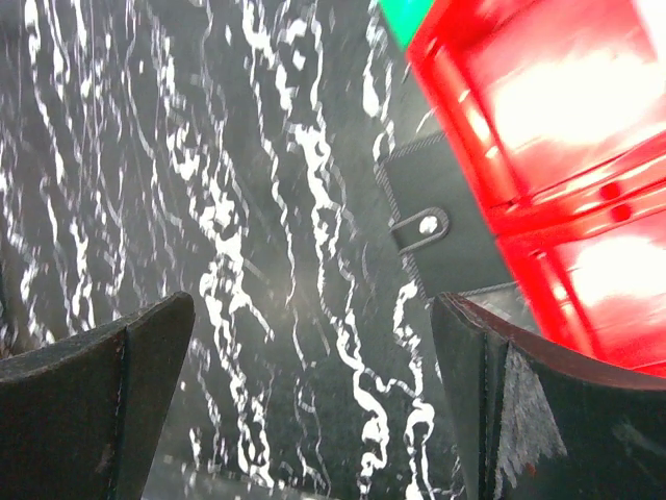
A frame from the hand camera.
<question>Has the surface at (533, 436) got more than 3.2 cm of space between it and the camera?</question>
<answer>Yep.</answer>
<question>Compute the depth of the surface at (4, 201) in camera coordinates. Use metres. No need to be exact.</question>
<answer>About 0.51 m.</answer>
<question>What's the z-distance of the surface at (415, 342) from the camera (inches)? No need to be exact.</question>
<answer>12 in, roughly.</answer>
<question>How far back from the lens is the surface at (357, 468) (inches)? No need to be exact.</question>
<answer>It's about 14 in away.</answer>
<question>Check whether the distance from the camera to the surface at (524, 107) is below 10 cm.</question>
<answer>Nope.</answer>
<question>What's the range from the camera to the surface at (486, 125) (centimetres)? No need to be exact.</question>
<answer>22 cm or so.</answer>
